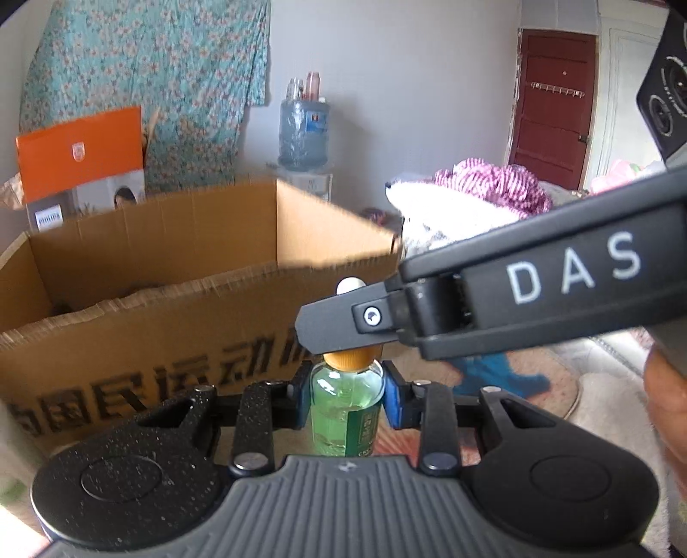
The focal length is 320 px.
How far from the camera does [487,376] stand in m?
0.27

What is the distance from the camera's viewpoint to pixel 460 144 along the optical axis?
7.461ft

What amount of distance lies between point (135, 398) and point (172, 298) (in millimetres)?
73

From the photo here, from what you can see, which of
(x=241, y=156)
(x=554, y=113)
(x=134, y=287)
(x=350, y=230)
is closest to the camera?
(x=350, y=230)

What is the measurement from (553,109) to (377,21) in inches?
67.11

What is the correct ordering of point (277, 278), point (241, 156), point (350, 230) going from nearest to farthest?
point (277, 278) < point (350, 230) < point (241, 156)

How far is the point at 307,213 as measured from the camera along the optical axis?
12.50 inches

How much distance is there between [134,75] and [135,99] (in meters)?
0.13

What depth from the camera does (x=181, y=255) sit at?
0.34 metres

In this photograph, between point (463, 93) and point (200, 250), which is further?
point (463, 93)

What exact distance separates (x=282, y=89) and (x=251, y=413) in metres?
1.85

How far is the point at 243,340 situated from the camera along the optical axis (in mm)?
182

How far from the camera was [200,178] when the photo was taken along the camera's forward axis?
151.2 centimetres

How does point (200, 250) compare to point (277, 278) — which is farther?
point (200, 250)

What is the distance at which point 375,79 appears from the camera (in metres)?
1.70

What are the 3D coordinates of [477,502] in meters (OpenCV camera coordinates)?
(0.025, 0.040, 0.048)

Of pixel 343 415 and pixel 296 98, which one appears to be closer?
pixel 343 415

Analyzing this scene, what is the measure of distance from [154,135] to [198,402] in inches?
67.24

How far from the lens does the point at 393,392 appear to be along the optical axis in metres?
0.11

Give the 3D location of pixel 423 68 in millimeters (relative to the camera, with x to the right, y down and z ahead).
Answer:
(536, -1557, 1803)

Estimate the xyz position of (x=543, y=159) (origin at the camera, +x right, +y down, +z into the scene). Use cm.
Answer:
(176.9, -119.2, 231.1)

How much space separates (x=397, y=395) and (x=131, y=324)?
0.13 metres

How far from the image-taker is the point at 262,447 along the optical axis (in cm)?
6.5
